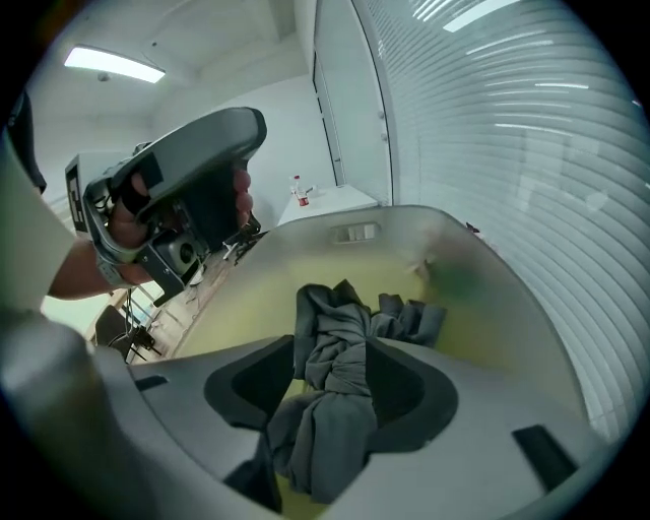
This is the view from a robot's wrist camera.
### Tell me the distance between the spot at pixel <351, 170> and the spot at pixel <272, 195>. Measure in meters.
1.717 metres.

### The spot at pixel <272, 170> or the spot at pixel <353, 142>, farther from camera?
The spot at pixel <272, 170>.

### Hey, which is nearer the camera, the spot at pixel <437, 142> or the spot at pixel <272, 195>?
The spot at pixel <437, 142>.

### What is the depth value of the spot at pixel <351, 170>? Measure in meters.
1.182 metres.

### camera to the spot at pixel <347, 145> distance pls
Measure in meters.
1.077 metres.

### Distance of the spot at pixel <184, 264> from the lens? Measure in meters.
0.106 metres.

